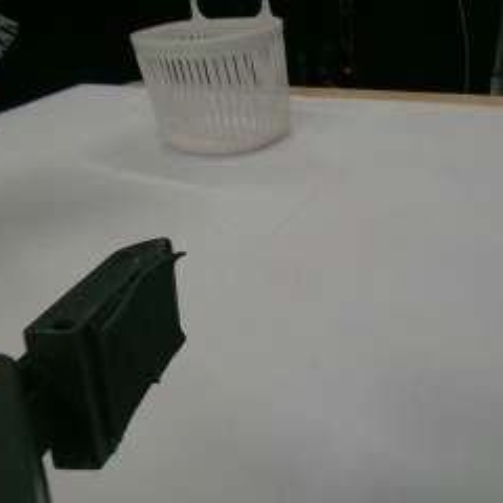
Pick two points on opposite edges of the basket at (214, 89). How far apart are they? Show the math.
True size ≈ 11.7 cm
Edge pixels: (145, 84), (285, 70)
Size in pixels = √((285 - 145)² + (84 - 70)²) = 141 px
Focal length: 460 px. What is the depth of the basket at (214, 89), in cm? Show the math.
Depth = focal length · true size / size in pixels = 460 · 11.7 / 141 = 38.2 cm
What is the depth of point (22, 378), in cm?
6.3
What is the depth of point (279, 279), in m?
0.239
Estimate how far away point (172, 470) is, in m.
0.157
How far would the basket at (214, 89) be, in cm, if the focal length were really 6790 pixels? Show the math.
Depth = focal length · true size / size in pixels = 6790 · 11.7 / 141 = 563.4 cm
